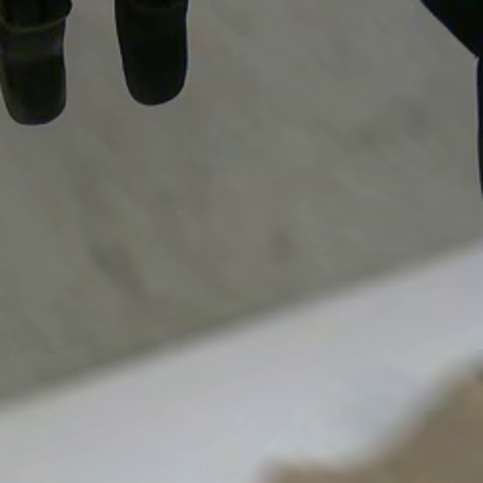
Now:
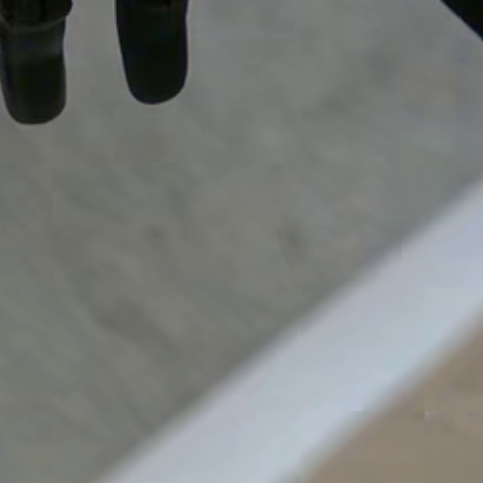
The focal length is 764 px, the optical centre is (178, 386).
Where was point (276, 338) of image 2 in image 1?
[241, 326]
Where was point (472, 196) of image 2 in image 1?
[453, 264]
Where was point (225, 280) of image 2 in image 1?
[217, 260]
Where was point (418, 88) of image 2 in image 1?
[444, 152]
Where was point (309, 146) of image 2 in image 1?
[333, 169]
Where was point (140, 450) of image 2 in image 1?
[90, 381]
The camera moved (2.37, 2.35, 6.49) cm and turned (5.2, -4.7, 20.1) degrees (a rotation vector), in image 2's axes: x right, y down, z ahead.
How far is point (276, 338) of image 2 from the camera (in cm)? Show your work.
Same point in image 1: (241, 326)
Lens distortion: small
Corrected for the turn = (241, 326) rotated by (-5.2, 4.7, -20.1) degrees = (290, 365)
Disparity in y = 365 - 338 = 27 px
Pixels from centre = 365 - 386 = -21 px
Depth = (focal length * move down - pixels from centre * move ahead) / disparity = (764 * 2.35 - (-21) * 6.49) / 27 = (1795.4 - (-136.29)) / 27 = 1931.69 / 27 = 71.5 cm
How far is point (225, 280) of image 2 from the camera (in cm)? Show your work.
Same point in image 1: (217, 260)
Lens distortion: small
Corrected for the turn = (217, 260) rotated by (-5.2, 4.7, -20.1) degrees = (245, 312)
Disparity in y = 312 - 280 = 32 px
Pixels from centre = 312 - 386 = -74 px
Depth = (focal length * move down - pixels from centre * move ahead) / disparity = (764 * 2.35 - (-74) * 6.49) / 32 = (1795.4 - (-480.26)) / 32 = 2275.66 / 32 = 71.1 cm
